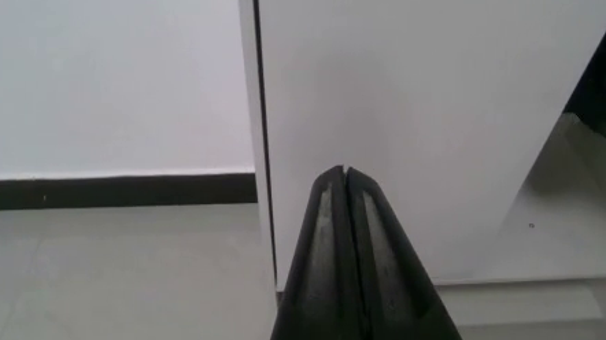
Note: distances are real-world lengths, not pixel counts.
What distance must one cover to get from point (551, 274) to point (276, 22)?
1.418ft

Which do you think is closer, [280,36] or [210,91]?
[280,36]

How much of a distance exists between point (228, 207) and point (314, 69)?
428 millimetres

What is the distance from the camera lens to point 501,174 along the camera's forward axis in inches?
14.19

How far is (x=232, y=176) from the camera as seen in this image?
64.4 cm

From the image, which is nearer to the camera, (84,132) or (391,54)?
(391,54)

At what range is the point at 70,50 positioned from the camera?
1.695 feet

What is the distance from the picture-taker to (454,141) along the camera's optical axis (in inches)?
13.04

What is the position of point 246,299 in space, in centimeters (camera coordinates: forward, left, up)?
(58.5, 7.6, -17.3)

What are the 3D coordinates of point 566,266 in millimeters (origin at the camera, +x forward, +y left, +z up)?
(502, -305, -112)

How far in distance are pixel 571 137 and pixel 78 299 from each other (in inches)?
27.84

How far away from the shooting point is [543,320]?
1.910 feet

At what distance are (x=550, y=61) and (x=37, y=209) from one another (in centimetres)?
68.6

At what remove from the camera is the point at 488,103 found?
30.8 centimetres

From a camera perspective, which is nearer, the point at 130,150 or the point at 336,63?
the point at 336,63

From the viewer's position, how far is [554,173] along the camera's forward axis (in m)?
0.585

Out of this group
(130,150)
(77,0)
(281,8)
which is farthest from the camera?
(130,150)

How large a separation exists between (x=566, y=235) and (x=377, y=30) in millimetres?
411

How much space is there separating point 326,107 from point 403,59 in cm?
5.7

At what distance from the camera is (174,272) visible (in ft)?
1.995

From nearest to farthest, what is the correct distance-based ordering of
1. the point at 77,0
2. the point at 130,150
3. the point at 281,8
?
the point at 281,8 < the point at 77,0 < the point at 130,150

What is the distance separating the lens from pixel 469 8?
0.261m

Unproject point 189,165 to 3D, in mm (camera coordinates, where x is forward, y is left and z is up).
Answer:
(634, 159, 6)
